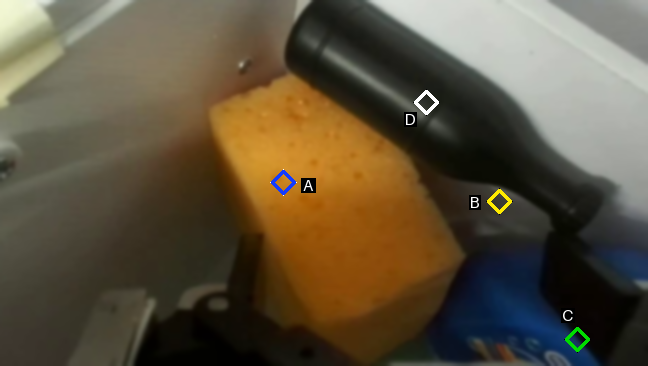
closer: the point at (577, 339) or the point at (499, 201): The point at (577, 339)
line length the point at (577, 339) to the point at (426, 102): 84 mm
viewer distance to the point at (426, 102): 164 mm
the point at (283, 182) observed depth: 171 mm
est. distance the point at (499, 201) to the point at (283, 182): 80 mm
